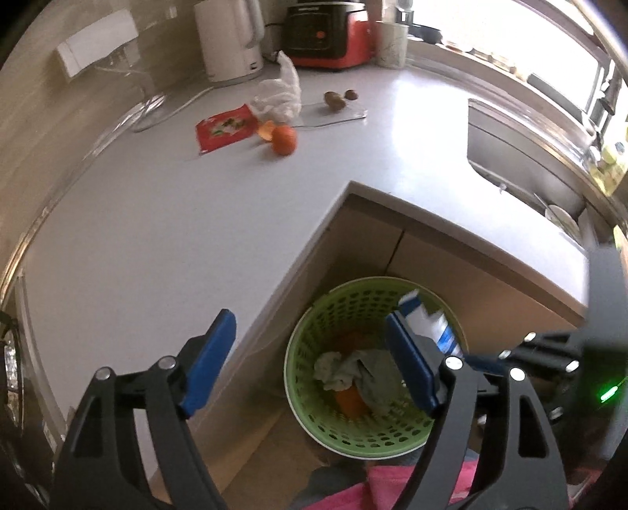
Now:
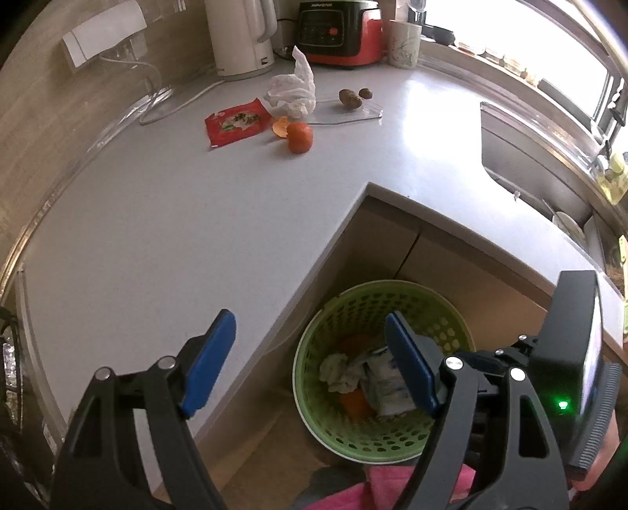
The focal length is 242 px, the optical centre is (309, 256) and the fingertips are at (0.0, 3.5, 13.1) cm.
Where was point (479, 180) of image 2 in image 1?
[464, 175]
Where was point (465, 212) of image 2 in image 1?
[451, 207]
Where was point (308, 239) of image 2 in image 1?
[290, 238]
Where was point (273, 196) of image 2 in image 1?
[259, 198]
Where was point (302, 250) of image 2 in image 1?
[284, 248]
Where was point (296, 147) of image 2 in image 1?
[281, 150]
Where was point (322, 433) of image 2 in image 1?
[315, 430]
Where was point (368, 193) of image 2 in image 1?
[351, 191]
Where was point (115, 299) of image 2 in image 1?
[112, 302]
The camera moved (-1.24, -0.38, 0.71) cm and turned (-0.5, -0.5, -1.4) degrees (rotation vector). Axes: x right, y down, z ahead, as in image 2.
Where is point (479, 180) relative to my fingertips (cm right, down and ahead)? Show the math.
In image 1: (464, 175)
Lens distortion: too large to triangulate
Depth by eye ≈ 23.2 cm
Right of the camera ≈ 20.7 cm
Down from the camera ≈ -9.3 cm
From the fingertips = (right, down, depth) − fingertips = (20.7, -9.3, 23.2) − (0.0, 3.5, 13.1) = (20.7, -12.8, 10.1) cm
Between the fingers? no
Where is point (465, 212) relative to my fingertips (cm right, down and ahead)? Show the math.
In image 1: (451, 207)
Lens distortion: too large to triangulate
Depth by eye ≈ 20.8 cm
Right of the camera ≈ 16.0 cm
Down from the camera ≈ -4.5 cm
From the fingertips = (right, down, depth) − fingertips = (16.0, -4.5, 20.8) − (0.0, 3.5, 13.1) = (16.0, -8.0, 7.7) cm
Between the fingers? no
